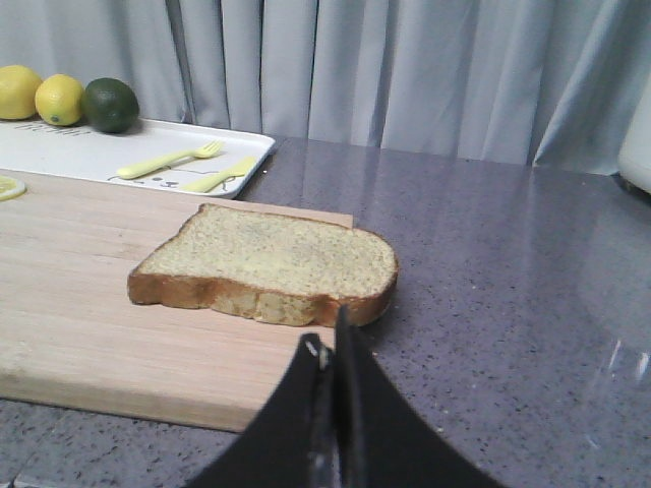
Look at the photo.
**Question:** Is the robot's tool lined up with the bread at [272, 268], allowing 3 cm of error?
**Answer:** no

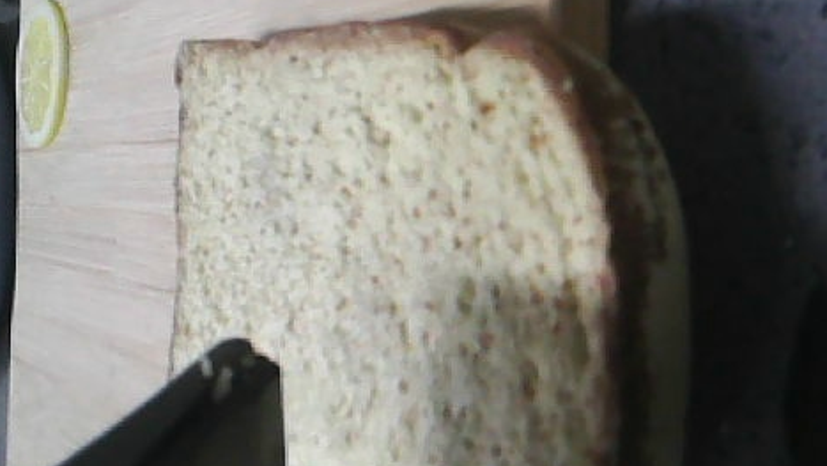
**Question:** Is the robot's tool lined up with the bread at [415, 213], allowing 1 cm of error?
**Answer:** no

